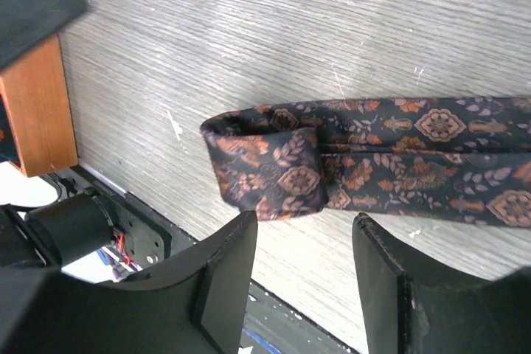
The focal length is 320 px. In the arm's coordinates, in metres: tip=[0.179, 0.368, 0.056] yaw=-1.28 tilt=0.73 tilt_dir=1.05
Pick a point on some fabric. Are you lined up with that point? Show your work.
Fabric: pixel (483, 161)
Where the gripper would land if lowered straight down: (325, 201)
Error right in the picture ≈ 0.068 m
Error up in the picture ≈ 0.030 m
Picture right, in the arm's axes = (cos(yaw), sin(yaw)) = (cos(-1.28), sin(-1.28)) = (0.287, -0.958)
Picture up, in the arm's axes = (-sin(yaw), cos(yaw)) = (0.958, 0.287)
Move = error right * picture right + error up * picture up = 0.068 * (0.287, -0.958) + 0.030 * (0.958, 0.287) = (0.048, -0.057) m
New position = tip + move = (0.179, 0.368) + (0.048, -0.057) = (0.227, 0.311) m
Length of the move = sqrt(0.048^2 + (-0.057)^2) = 0.075 m
Lined up (within 0.02 m)? 0.075 >= 0.02, so no
